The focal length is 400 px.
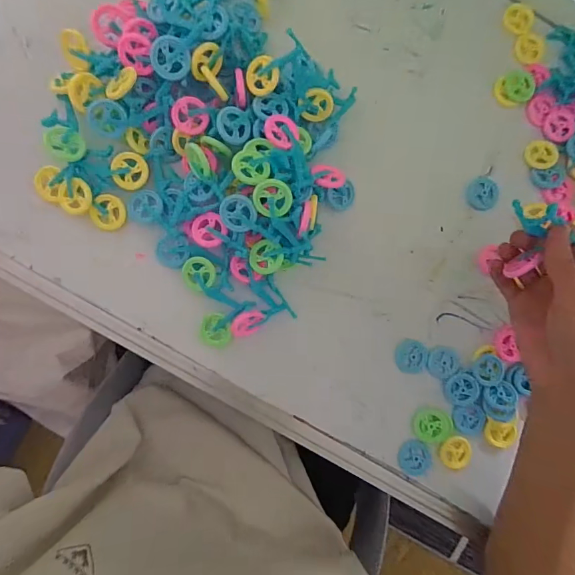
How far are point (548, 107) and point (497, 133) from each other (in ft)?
0.182

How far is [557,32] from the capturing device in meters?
0.394

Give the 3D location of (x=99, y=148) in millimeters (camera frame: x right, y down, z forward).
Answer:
(-153, -113, 328)

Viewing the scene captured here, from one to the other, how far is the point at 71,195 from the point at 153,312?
11.8 centimetres

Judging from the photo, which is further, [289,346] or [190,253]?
[289,346]

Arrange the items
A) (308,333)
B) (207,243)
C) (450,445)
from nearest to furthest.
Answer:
(207,243), (450,445), (308,333)

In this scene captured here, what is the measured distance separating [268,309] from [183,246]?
0.091 m

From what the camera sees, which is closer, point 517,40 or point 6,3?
point 6,3

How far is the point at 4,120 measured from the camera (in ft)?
1.123

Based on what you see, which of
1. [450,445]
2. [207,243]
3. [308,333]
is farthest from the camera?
[308,333]

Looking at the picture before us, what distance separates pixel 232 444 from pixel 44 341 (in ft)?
0.879

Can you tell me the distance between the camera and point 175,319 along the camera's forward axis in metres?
0.364

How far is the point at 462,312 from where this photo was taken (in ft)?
1.246

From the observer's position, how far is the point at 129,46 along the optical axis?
0.312 metres

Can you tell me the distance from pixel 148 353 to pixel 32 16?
30.5cm

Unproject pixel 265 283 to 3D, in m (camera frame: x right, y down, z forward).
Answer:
(-0.020, -0.004, 0.355)

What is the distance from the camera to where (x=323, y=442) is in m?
0.364

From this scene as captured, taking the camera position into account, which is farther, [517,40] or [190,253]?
[517,40]

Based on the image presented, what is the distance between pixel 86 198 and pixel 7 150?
0.083m

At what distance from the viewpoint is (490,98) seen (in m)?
0.388

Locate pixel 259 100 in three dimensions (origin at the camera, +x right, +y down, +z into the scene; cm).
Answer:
(-2.3, -15.5, 33.3)

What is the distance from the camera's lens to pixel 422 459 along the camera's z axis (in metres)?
0.371

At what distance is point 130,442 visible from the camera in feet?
1.308
